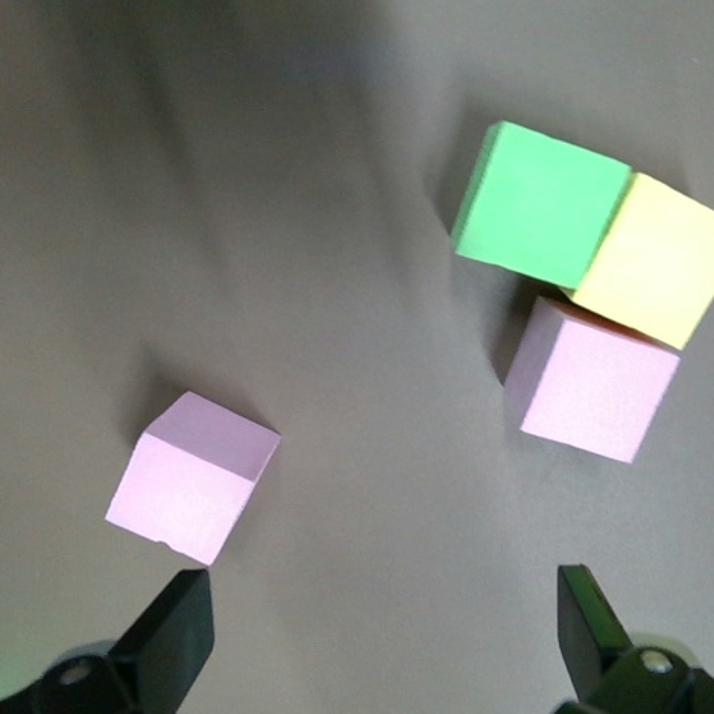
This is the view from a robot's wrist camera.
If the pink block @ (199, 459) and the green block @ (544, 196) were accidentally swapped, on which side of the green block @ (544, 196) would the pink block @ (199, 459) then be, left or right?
right
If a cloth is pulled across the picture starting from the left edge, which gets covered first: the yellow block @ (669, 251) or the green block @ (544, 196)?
the green block
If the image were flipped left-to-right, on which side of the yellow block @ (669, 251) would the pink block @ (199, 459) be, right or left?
right
